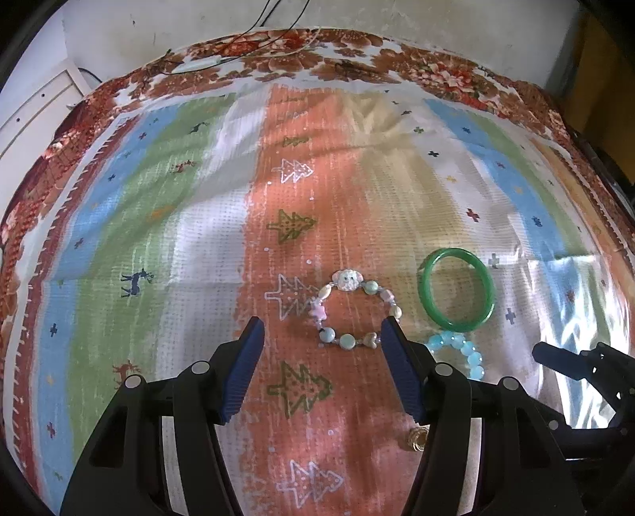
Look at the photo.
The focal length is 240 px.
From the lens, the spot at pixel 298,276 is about 7.3 in away.
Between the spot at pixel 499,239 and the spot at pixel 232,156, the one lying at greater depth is the spot at pixel 232,156.
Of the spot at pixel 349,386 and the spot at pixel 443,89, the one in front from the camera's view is the spot at pixel 349,386.
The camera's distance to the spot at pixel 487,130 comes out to 14.8 in.
